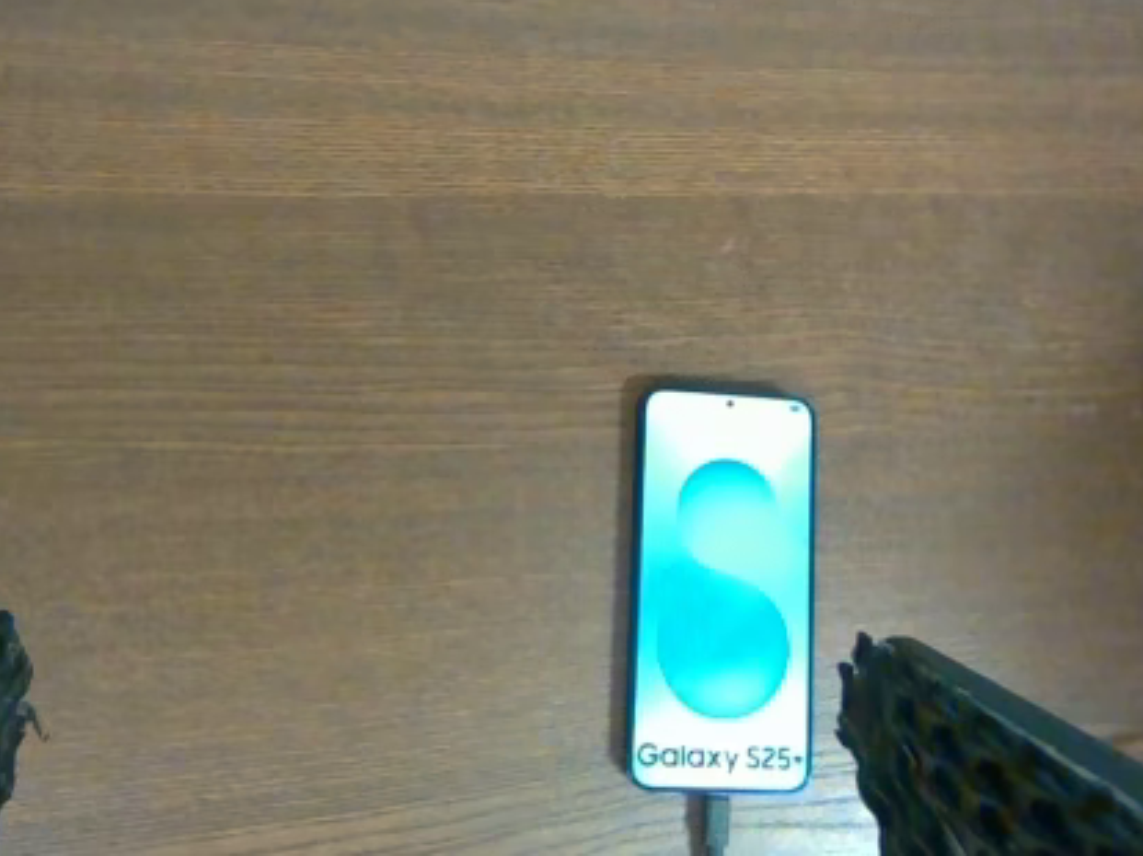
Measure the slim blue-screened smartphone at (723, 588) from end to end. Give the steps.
True size ≈ 15.9 cm
Edge pixels: (719, 791), (727, 391)
Apparent size = √((727 − 719)² + (791 − 391)²) = 400 px
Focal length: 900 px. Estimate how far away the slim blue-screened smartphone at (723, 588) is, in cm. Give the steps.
Distance from the camera = focal length × true size / apparent size = 900 × 15.9 / 400 = 35.8 cm
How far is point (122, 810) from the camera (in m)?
0.328
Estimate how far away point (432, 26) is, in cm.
39.0
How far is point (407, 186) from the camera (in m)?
0.378
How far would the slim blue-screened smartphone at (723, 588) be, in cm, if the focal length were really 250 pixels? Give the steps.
Distance from the camera = focal length × true size / apparent size = 250 × 15.9 / 400 = 9.9 cm
